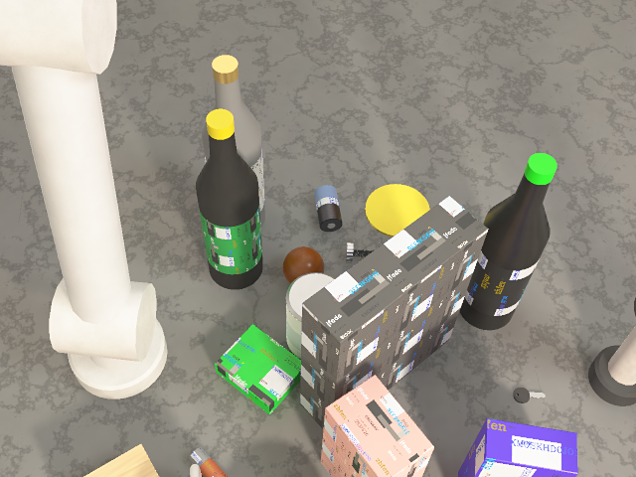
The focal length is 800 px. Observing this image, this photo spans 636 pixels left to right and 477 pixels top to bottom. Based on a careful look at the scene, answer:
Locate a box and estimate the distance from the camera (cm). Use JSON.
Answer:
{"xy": [260, 369], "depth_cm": 99.8}

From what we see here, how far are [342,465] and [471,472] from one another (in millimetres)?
140

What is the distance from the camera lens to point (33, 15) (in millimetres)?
633

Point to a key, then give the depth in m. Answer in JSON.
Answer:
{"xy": [526, 395], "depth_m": 1.015}

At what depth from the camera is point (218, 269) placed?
106.2 cm

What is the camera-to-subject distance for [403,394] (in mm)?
1014

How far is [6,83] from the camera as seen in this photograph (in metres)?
1.305

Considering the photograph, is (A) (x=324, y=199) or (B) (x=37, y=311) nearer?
(B) (x=37, y=311)

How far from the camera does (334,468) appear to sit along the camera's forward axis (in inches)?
36.14

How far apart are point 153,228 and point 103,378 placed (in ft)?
0.838

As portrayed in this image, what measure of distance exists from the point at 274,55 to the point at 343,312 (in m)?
0.698

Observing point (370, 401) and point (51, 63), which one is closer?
point (51, 63)

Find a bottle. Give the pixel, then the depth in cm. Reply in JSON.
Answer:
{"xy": [230, 209], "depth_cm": 94.1}

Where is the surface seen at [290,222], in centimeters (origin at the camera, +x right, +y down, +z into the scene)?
(-4.0, -2.4, 116.1)

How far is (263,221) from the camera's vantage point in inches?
45.41

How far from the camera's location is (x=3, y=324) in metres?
1.054

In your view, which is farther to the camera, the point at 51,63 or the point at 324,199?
the point at 324,199

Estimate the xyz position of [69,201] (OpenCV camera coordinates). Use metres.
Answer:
(-0.244, -0.037, 0.774)

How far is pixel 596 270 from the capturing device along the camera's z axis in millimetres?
1127

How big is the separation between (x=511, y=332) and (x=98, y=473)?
0.553 m
